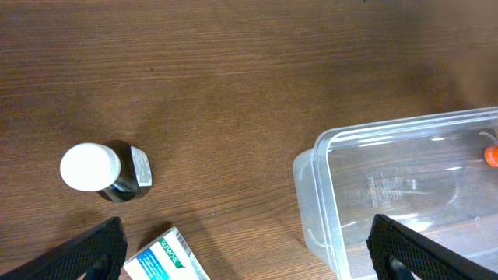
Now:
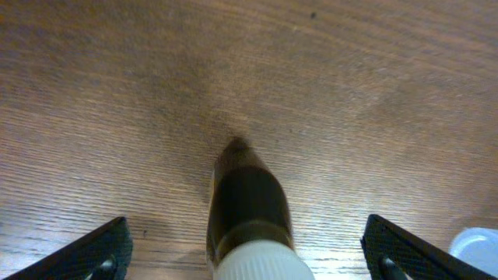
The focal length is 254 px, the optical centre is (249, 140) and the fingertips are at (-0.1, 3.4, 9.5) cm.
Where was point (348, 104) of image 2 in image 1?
[189, 107]
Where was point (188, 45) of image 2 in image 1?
[87, 104]
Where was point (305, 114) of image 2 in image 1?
[165, 120]
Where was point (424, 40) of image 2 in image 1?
[219, 62]
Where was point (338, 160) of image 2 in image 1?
[195, 139]
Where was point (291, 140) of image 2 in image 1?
[161, 136]
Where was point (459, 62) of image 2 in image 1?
[245, 66]
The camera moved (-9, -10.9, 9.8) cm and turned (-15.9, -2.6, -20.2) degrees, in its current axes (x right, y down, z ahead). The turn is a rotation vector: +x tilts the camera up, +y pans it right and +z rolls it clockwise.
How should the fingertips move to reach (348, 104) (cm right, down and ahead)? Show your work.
Same point in image 1: (189, 107)
Lens distortion: small
With the camera's turn undone = (189, 107) rotated by (15.9, 2.6, 20.2) degrees = (225, 14)
Disparity in x = 225 - 348 = -123 px
Pixels from centre = 225 - 249 = -24 px
Depth = (focal length * move right - pixels from centre * move ahead) / disparity = (254 * (-9) - (-24) * 9.8) / (-123) = (-2286 - (-235.2)) / (-123) = -2050.8 / (-123) = 16.7 cm
Right of the camera = (x - centre x) * depth / focal length = (348 - 249) * 16.7 / 254 = 6.5 cm
Down from the camera = (y - centre y) * depth / focal length = (104 - 140) * 16.7 / 254 = -2.4 cm
Offset = (right, down, depth) - fingertips = (6.5, -2.4, 16.7) - (-0.1, 3.4, 9.5) = (6.6, -5.8, 7.2) cm
Between the fingers? no
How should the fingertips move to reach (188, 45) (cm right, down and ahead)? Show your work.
Same point in image 1: (87, 104)
Lens distortion: small
With the camera's turn undone = (87, 104) rotated by (15.9, 2.6, 20.2) degrees = (122, -28)
Disparity in y = -28 - 45 = -73 px
Pixels from centre = -28 - 140 = -168 px
Depth = (focal length * move down - pixels from centre * move ahead) / disparity = (254 * (-10.9) - (-168) * 9.8) / (-73) = (-2768.6 - (-1646.4)) / (-73) = -1122.2 / (-73) = 15.4 cm
Right of the camera = (x - centre x) * depth / focal length = (188 - 249) * 15.4 / 254 = -3.7 cm
Down from the camera = (y - centre y) * depth / focal length = (45 - 140) * 15.4 / 254 = -5.8 cm
Offset = (right, down, depth) - fingertips = (-3.7, -5.8, 15.4) - (-0.1, 3.4, 9.5) = (-3.6, -9.2, 5.9) cm
Between the fingers? no
